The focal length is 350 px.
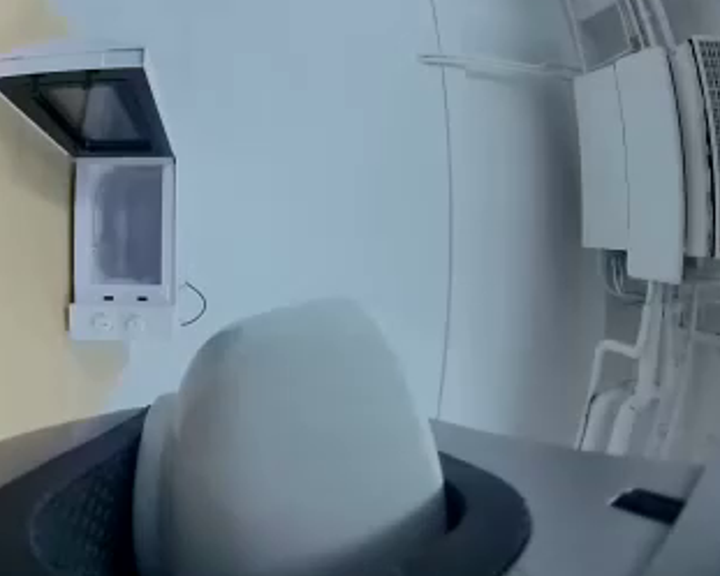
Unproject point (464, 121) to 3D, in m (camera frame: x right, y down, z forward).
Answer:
(0.500, -0.723, 1.520)

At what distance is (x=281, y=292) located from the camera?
51.36 inches

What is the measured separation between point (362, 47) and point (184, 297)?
49.01 inches

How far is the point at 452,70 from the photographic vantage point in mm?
1465

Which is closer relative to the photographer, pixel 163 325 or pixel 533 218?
pixel 163 325

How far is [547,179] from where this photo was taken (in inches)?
69.87

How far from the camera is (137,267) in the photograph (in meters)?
0.64

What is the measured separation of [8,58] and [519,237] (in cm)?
192.6

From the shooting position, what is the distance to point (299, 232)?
1.29 metres

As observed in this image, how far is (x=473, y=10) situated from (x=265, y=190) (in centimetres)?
140.7

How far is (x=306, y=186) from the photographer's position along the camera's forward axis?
1.28 metres

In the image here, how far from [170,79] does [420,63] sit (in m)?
1.06

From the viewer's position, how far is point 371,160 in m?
1.36

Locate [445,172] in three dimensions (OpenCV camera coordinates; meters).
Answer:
(0.384, -0.484, 1.511)

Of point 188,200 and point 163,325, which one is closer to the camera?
point 163,325

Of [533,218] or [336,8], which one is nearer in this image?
[336,8]

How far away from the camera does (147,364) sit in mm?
1144
